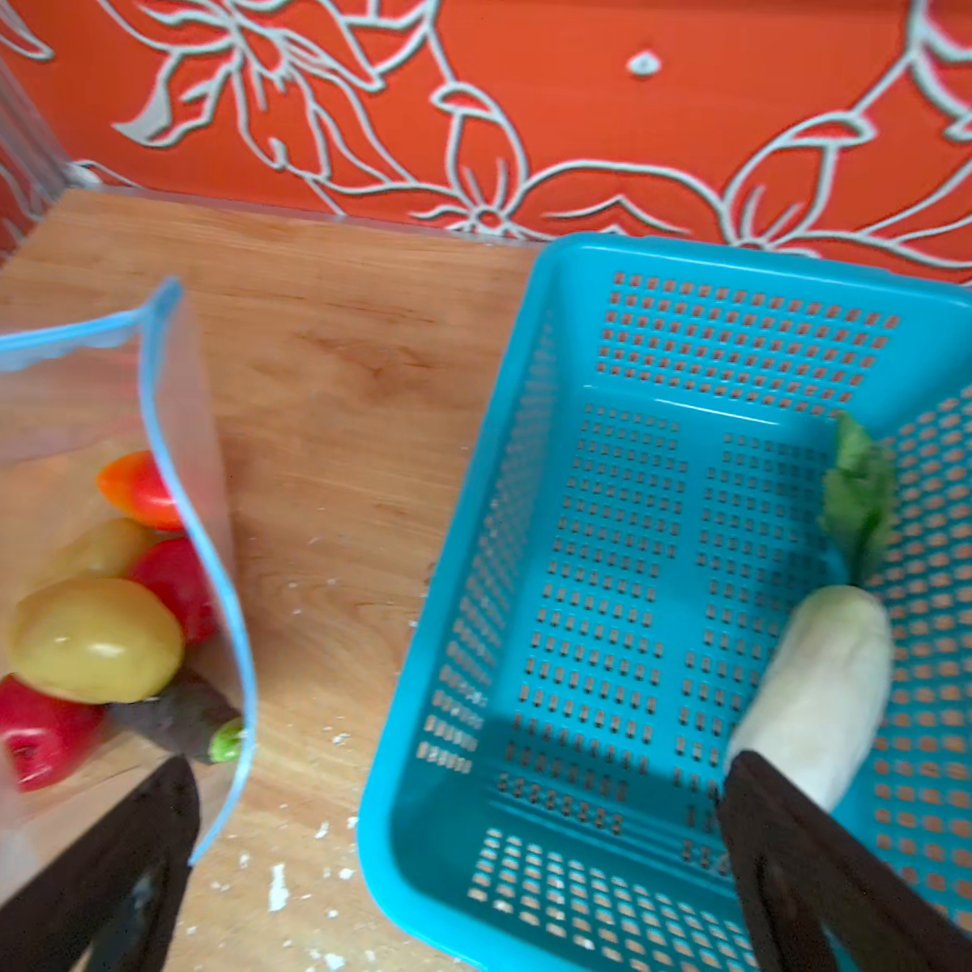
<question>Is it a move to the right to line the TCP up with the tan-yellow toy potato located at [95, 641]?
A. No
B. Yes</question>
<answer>A</answer>
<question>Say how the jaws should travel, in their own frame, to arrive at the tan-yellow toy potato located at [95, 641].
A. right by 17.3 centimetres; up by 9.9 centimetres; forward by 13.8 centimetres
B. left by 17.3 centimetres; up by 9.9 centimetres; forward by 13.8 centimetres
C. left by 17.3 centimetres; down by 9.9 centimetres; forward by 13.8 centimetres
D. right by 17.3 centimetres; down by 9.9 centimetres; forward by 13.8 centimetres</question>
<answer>C</answer>
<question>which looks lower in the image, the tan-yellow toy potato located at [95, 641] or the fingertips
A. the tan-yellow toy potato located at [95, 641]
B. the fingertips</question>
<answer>B</answer>
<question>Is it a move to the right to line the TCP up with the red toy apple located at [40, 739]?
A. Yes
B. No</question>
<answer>B</answer>
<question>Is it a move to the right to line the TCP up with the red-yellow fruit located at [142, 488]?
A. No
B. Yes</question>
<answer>A</answer>
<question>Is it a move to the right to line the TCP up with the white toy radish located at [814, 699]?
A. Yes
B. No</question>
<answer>A</answer>
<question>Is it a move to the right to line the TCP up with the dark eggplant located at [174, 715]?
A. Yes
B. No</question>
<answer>B</answer>
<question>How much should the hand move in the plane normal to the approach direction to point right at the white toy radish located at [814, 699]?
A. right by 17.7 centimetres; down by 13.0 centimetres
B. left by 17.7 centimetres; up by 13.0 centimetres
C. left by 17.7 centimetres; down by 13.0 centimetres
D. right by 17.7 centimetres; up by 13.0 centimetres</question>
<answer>A</answer>
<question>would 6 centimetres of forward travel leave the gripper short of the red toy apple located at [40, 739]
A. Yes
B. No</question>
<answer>A</answer>
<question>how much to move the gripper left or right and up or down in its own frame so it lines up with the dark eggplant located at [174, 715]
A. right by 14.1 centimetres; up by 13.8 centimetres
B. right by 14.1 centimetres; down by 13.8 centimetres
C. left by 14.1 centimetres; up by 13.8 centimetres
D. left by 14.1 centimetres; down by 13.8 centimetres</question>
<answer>D</answer>
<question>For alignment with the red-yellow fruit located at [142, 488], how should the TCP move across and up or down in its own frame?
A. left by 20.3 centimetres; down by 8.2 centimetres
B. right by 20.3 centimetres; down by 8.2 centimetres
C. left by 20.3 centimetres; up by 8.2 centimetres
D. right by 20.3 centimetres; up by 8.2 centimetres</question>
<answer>A</answer>
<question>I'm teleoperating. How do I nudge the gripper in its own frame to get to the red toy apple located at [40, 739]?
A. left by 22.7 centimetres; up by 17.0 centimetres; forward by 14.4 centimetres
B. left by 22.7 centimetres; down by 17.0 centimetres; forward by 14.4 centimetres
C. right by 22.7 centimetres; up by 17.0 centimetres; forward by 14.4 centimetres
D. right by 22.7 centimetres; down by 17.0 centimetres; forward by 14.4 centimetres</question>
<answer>B</answer>
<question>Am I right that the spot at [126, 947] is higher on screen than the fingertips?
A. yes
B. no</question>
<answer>B</answer>
